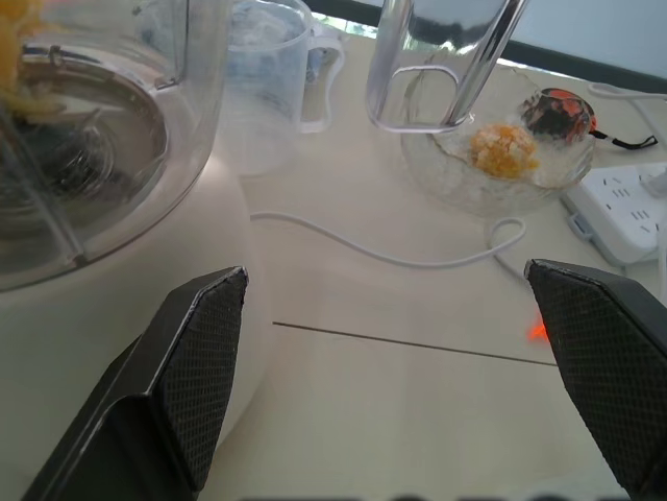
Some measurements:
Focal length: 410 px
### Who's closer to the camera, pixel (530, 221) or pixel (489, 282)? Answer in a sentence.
Between pixel (530, 221) and pixel (489, 282), the one more in the foreground is pixel (489, 282).

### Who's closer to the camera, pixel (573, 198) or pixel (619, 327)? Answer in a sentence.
Between pixel (573, 198) and pixel (619, 327), the one more in the foreground is pixel (619, 327).

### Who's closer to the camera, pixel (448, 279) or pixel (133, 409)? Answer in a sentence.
Between pixel (448, 279) and pixel (133, 409), the one more in the foreground is pixel (133, 409).

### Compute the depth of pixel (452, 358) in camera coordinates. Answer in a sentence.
The camera's distance to pixel (452, 358) comes out to 278 millimeters.

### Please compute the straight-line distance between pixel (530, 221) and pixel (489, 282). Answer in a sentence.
Measured point to point, pixel (530, 221) and pixel (489, 282) are 90 millimeters apart.

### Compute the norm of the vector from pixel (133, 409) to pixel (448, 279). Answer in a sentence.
The estimated distance from pixel (448, 279) to pixel (133, 409) is 286 millimeters.

